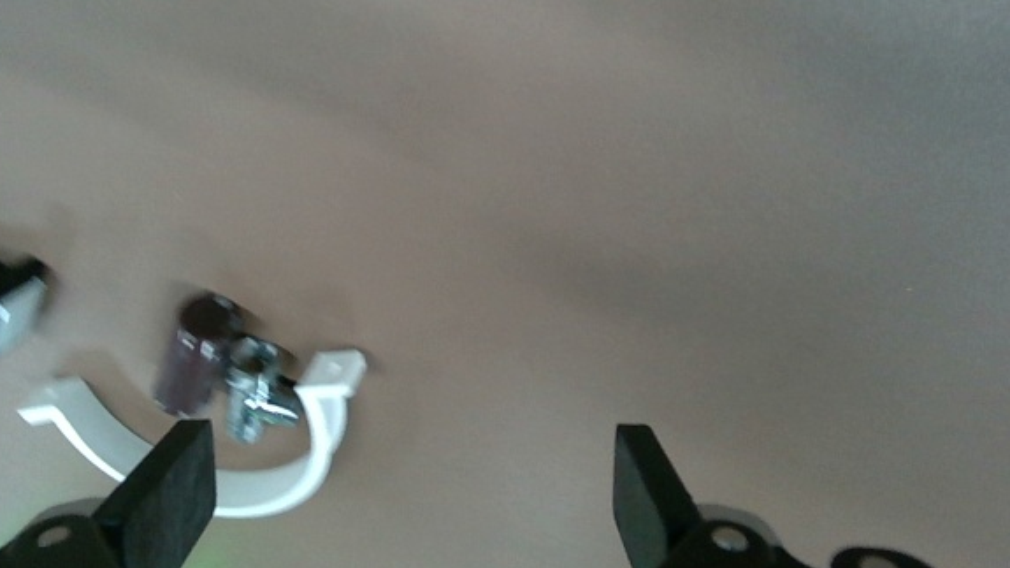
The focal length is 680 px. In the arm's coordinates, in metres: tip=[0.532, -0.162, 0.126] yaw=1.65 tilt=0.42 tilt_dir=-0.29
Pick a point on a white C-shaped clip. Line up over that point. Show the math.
White C-shaped clip: pixel (266, 493)
Where the gripper would land: (480, 207)
Offset right in the picture ≈ -0.119 m
Offset up in the picture ≈ -0.180 m
Picture right, in the arm's axes = (cos(yaw), sin(yaw)) = (cos(1.65), sin(1.65)) = (-0.079, 0.997)
Picture up, in the arm's axes = (-sin(yaw), cos(yaw)) = (-0.997, -0.079)
Move = offset right × picture right + offset up × picture up = -0.119 × (-0.079, 0.997) + (-0.180) × (-0.997, -0.079) = (0.189, -0.104) m
New position = tip + move = (0.532, -0.162) + (0.189, -0.104) = (0.721, -0.266) m
Length of the move = √(0.189² + (-0.104)²) = 0.216 m
Lined up before moving (within 0.02 m)? 0.216 ≥ 0.02, so no
